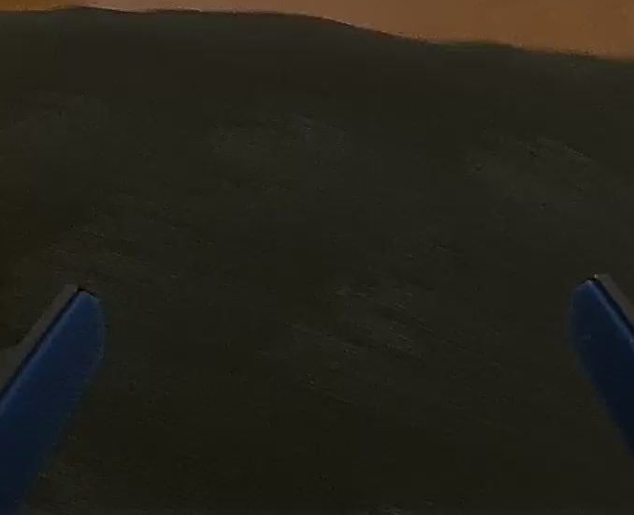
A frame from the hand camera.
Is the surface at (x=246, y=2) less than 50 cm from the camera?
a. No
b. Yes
a.
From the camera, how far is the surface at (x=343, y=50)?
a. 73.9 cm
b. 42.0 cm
b.
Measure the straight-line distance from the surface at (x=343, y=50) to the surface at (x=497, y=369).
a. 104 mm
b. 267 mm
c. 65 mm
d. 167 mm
b.
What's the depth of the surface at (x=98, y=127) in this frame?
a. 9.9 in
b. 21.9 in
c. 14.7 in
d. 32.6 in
c.
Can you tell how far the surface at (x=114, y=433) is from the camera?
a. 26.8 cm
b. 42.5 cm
a.
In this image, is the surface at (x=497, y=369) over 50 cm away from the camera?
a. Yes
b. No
b.
